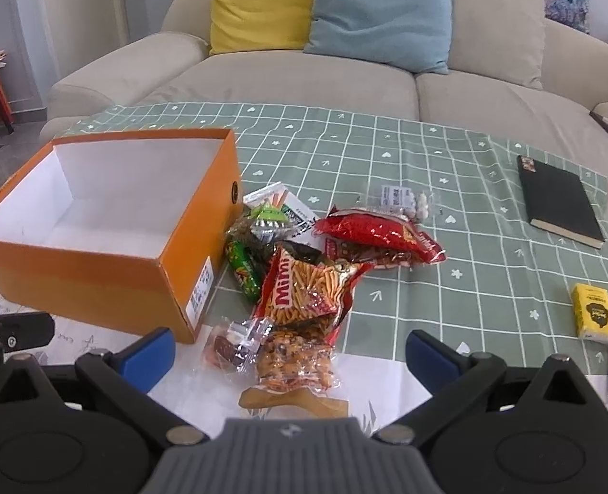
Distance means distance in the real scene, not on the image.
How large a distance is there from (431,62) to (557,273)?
0.771 metres

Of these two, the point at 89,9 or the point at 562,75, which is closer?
the point at 562,75

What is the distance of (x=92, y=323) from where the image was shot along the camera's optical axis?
0.334 meters

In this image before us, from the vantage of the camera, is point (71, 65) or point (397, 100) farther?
point (71, 65)

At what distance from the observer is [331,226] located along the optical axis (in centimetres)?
39.8

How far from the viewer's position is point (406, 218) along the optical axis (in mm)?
420

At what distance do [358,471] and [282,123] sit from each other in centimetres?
68.5

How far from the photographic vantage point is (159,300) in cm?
28.0

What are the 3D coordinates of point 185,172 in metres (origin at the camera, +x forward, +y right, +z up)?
(0.452, -0.156, 0.099)

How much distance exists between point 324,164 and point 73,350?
1.451 ft

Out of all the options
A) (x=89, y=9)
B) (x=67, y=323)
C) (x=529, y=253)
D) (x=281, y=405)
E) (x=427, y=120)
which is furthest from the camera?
(x=89, y=9)

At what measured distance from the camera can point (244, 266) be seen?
37.2 cm

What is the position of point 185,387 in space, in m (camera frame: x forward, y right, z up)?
(0.296, -0.107, -0.127)

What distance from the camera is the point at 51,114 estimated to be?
0.834m

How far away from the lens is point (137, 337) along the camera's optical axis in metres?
0.329

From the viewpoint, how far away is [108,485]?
1.55 inches

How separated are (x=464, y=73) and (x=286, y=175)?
0.779 m

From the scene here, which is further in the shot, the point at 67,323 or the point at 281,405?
the point at 67,323

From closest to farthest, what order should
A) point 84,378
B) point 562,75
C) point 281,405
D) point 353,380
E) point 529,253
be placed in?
1. point 84,378
2. point 281,405
3. point 353,380
4. point 529,253
5. point 562,75

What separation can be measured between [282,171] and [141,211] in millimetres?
220

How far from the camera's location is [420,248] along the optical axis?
0.378 metres

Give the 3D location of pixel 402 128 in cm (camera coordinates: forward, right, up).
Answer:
(67.0, 19.7, 23.7)

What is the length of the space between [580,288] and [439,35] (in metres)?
0.864
